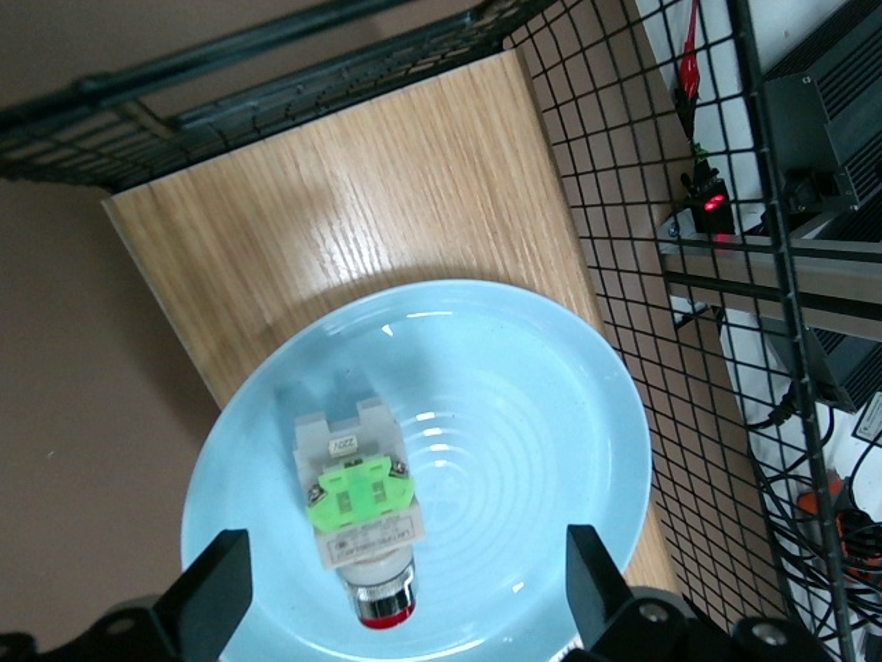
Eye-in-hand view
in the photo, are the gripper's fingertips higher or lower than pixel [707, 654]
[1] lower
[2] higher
2
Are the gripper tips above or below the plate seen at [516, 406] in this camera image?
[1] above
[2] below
2
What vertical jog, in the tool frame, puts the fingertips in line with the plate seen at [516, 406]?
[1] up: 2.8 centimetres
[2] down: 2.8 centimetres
1
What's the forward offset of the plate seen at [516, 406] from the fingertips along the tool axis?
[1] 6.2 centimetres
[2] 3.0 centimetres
1
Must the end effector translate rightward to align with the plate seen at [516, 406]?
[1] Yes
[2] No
1
